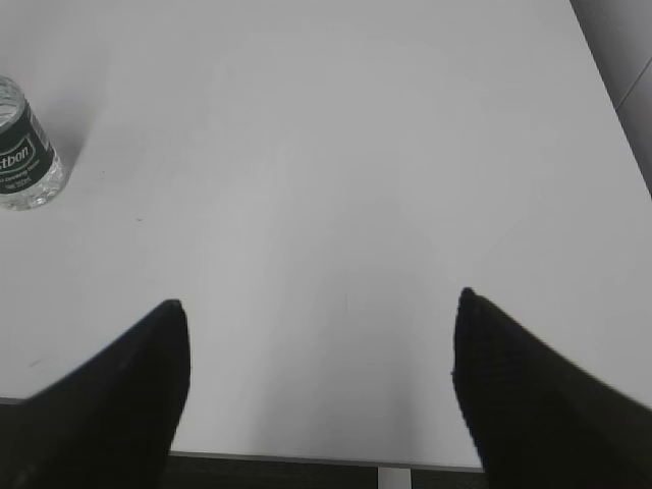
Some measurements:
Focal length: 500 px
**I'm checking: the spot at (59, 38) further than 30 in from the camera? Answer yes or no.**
No.

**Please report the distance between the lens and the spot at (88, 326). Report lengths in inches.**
13.5 in.

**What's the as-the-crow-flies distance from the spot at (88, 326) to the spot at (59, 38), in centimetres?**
32.3 cm.

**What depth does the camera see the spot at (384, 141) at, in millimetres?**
463 mm.

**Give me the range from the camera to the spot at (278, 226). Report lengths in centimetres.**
40.0 cm.

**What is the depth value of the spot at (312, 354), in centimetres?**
34.4 cm.

